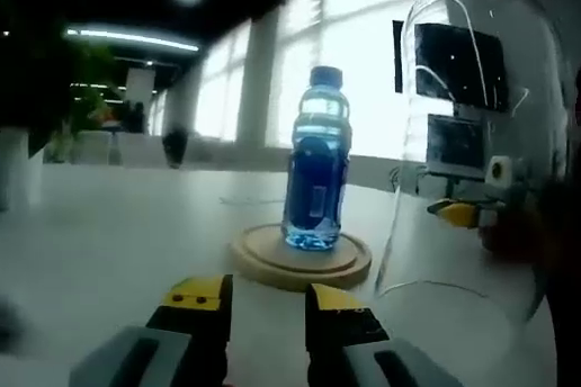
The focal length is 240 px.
(1) Quick one: is the blue Mizone bottle at (x=322, y=131) under 3 inches wide? (Y/N)
Solution: Y.
